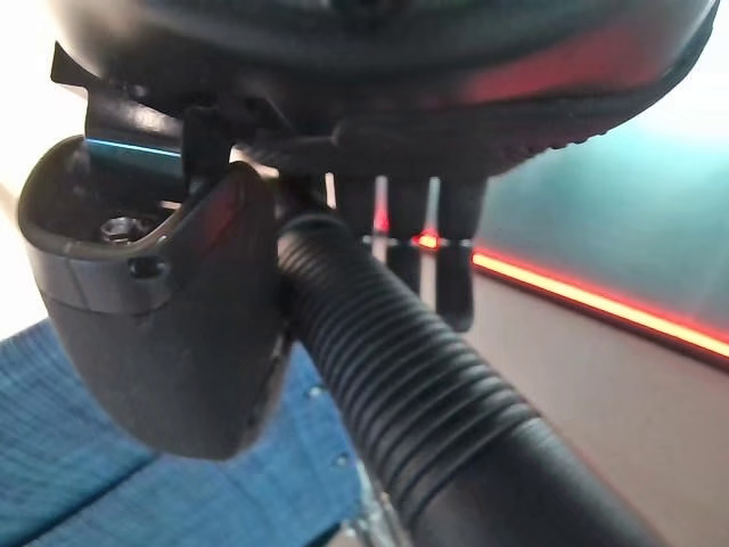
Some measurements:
How far back from the lens is point x=663, y=143?
0.549 m.

Give an estimate of the distance between point x=164, y=416 and point x=455, y=179.
0.088 m.

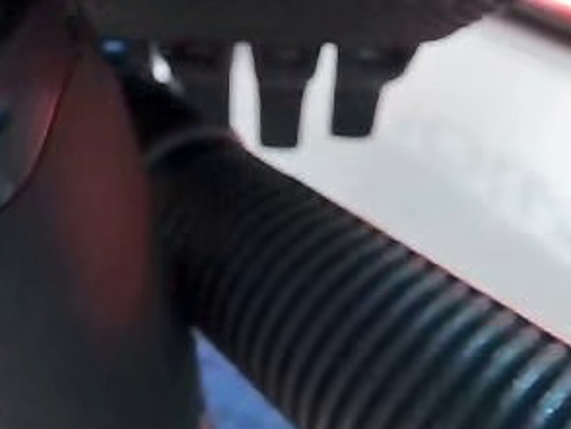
How far back from the lens is point x=195, y=204?
0.083 m.

Give an estimate of the distance between point x=65, y=257 and point x=307, y=197.
0.036 m.

